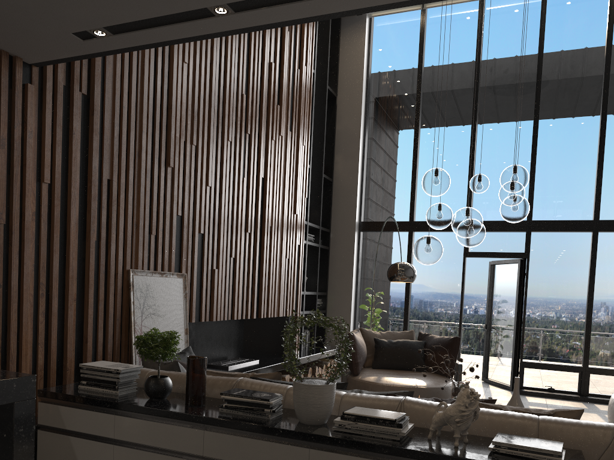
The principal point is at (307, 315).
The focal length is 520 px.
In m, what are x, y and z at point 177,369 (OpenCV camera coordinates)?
(-0.84, 0.36, 3.42)

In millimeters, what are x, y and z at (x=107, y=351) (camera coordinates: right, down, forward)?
(-1487, 272, 3902)

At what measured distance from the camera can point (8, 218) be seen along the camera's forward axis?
3.12 metres

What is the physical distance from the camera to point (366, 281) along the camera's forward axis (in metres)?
8.66

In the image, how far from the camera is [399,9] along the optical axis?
26.9 feet

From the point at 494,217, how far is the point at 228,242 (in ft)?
14.6

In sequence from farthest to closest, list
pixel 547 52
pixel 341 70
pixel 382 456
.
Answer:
pixel 341 70
pixel 547 52
pixel 382 456

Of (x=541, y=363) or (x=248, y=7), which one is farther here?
(x=541, y=363)

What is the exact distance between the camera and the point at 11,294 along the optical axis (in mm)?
3137

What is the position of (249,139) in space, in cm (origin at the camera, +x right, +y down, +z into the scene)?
(-62, -191, 568)

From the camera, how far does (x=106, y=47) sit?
2900 millimetres

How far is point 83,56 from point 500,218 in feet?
20.9

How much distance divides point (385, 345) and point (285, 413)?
4.00 metres

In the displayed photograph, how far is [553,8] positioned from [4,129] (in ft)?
25.1

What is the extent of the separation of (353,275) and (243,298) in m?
3.11

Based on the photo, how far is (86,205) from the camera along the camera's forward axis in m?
3.65

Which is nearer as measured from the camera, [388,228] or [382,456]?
[382,456]

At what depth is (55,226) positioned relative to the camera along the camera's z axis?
11.1 feet

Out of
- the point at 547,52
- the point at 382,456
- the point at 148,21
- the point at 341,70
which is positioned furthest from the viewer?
the point at 341,70

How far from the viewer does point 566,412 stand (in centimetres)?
260

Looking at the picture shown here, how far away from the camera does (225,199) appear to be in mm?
5279

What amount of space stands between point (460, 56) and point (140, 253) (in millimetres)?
6337

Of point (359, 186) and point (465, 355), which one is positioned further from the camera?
point (465, 355)
